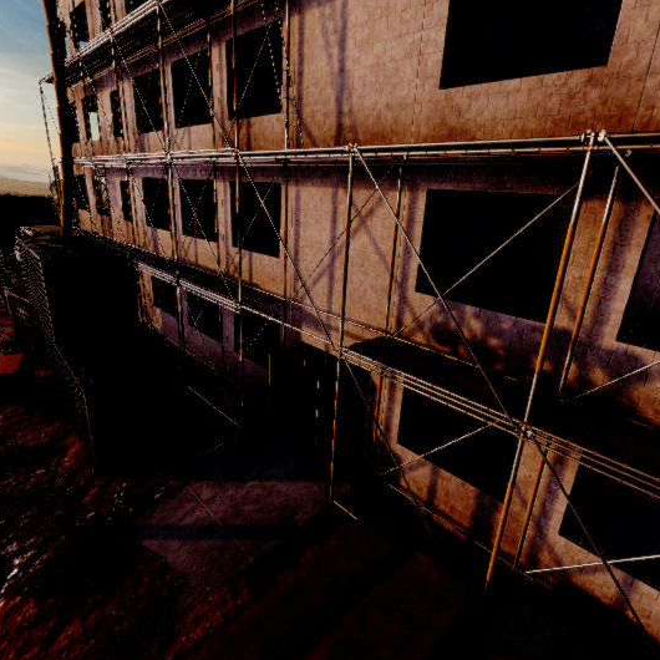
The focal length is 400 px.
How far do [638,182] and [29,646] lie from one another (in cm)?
1131

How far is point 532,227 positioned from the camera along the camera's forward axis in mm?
13457

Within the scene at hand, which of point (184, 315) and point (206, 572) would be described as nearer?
point (206, 572)

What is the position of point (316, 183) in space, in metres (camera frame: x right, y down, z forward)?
(-0.30, -3.88, 10.68)

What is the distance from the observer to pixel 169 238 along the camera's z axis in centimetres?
1824

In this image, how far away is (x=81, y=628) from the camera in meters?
7.14

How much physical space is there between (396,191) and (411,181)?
0.44 m

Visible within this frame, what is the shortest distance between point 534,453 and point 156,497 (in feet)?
29.0

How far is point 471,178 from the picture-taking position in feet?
24.7

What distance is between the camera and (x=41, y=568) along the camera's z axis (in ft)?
26.6

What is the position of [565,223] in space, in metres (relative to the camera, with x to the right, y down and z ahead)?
(8.22, -3.69, 13.38)

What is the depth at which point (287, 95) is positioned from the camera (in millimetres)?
10562

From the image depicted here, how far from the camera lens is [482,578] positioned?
8157 mm

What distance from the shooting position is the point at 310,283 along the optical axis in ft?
38.1

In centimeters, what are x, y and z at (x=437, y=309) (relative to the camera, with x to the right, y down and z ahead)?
(238, -45, 858)

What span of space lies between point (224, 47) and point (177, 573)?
47.0 feet

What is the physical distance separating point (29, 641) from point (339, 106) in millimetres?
12197

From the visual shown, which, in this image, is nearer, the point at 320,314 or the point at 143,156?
the point at 320,314

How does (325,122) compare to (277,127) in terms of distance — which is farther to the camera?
(277,127)

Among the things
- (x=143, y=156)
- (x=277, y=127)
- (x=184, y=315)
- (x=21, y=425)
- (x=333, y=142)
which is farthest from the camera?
(x=184, y=315)

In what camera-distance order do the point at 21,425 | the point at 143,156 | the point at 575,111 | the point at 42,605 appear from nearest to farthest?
1. the point at 575,111
2. the point at 42,605
3. the point at 21,425
4. the point at 143,156

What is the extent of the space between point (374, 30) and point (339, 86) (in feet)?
4.47

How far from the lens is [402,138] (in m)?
8.49
